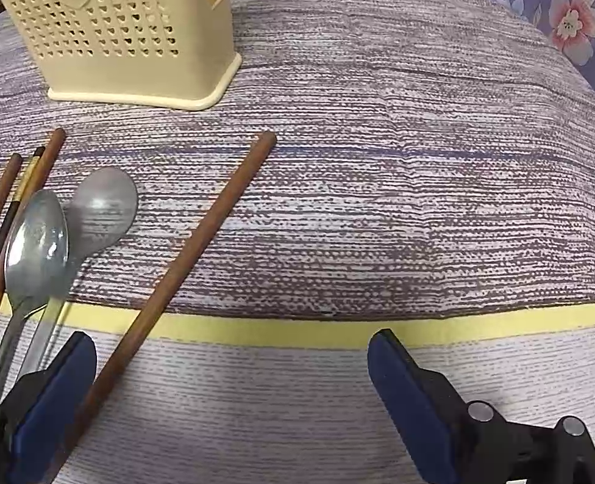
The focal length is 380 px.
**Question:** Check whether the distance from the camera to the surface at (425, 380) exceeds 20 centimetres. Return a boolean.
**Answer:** false

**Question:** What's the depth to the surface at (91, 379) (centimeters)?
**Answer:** 10.0 centimetres

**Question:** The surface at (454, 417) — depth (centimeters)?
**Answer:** 7.5 centimetres

